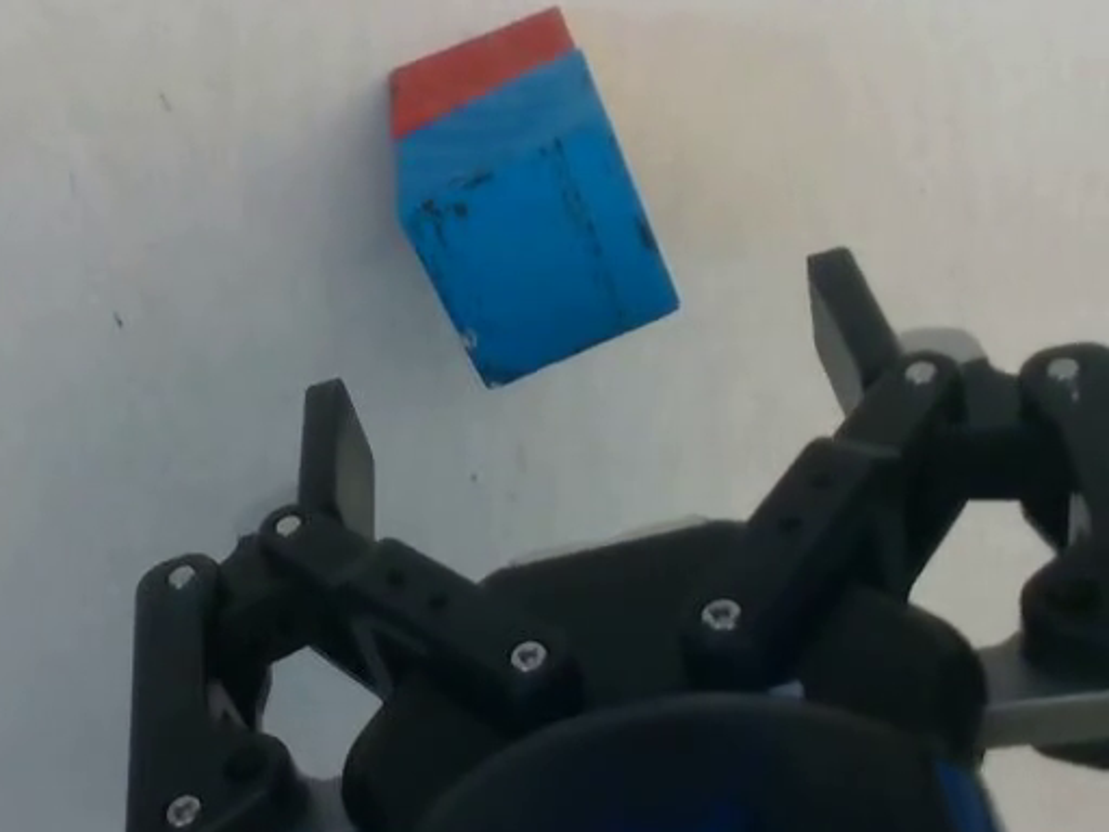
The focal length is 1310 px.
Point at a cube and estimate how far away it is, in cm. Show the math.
Location: (518, 206)
Edge pixels: (411, 242), (623, 158)
Size in pixels = sqrt((623 - 411)^2 + (242 - 158)^2) = 228 px
Actual size: about 4.9 cm
Distance = focal length * actual size / size in pixels = 1310 * 4.9 / 228 = 28.2 cm
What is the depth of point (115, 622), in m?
0.47
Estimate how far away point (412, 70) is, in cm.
36.1
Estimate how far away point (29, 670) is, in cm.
48.6
